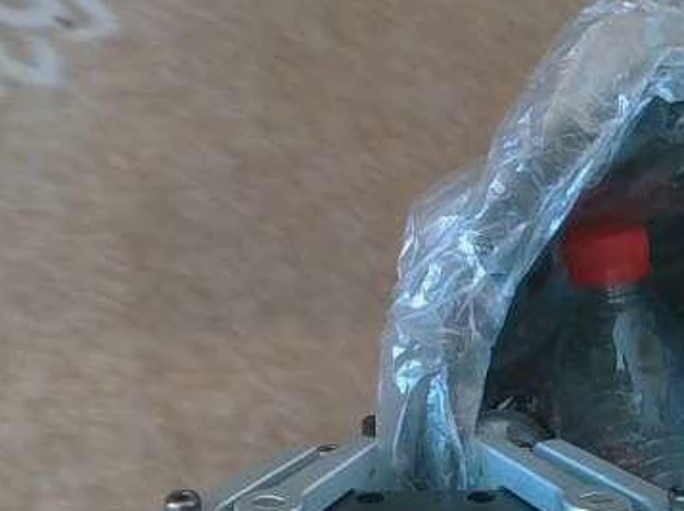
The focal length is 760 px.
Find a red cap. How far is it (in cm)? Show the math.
Pixel: (606, 253)
Edge pixels: (602, 220), (610, 287)
Apparent size = √((610 − 602)² + (287 − 220)²) = 67 px
True size ≈ 1.9 cm
Distance = focal length × true size / apparent size = 760 × 1.9 / 67 = 21.6 cm
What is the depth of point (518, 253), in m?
0.158
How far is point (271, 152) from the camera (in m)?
0.512
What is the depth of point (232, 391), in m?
0.443
